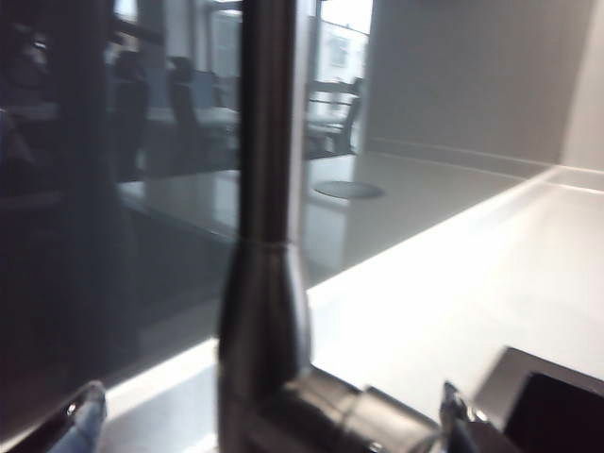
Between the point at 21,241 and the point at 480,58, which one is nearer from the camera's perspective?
the point at 21,241

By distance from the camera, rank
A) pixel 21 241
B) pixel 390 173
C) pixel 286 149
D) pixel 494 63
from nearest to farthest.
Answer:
pixel 286 149
pixel 21 241
pixel 390 173
pixel 494 63

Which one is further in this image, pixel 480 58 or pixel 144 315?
pixel 480 58

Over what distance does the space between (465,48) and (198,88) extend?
39.2 cm

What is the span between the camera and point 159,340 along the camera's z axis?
0.24 metres

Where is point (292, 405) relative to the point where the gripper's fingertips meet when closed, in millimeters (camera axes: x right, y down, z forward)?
(3, 29, 66)

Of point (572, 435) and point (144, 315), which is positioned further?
point (572, 435)

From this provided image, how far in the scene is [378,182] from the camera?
1.338 feet

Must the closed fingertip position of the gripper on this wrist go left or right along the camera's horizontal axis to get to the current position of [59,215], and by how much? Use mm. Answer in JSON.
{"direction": "left", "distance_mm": 97}

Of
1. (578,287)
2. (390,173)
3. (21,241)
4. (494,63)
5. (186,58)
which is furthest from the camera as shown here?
(494,63)

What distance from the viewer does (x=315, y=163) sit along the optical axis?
327 mm

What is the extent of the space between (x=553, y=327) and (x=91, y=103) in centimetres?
42.5

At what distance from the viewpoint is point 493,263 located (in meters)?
0.57

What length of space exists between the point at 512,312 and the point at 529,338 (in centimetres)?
4.9

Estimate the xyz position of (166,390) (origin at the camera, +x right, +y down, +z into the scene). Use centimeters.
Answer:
(-7.2, 8.1, 21.5)

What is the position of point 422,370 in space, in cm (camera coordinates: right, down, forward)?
(8.6, 11.0, 33.0)

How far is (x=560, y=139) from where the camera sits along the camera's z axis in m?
1.06

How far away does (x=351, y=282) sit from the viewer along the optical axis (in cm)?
36.3

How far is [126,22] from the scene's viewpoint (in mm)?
188

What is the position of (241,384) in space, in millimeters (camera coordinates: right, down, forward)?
(-27, 61, 167)

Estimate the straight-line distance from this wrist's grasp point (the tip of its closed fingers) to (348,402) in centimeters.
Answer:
7.0

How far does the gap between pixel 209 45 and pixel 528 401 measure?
32.8 centimetres

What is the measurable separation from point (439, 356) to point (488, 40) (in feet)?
1.37

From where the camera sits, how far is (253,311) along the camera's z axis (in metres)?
0.16

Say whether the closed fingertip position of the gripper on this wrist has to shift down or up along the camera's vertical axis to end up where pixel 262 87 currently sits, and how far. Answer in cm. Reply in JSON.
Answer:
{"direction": "up", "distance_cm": 8.5}

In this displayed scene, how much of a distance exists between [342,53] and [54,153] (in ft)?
0.72

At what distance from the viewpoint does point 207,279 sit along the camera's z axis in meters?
0.26
